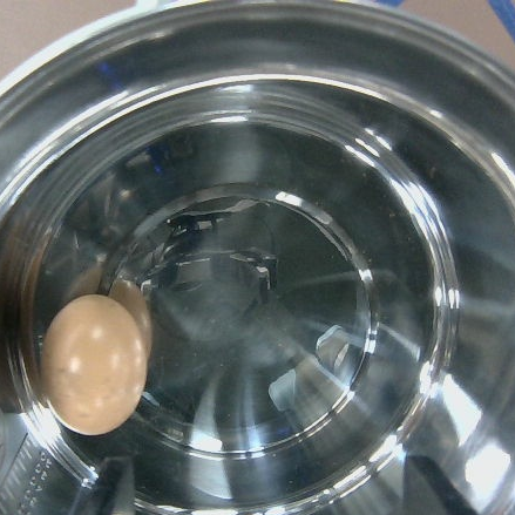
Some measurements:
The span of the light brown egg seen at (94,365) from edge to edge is 1.8 inches.
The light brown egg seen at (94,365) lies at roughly 9.0 inches from the camera.
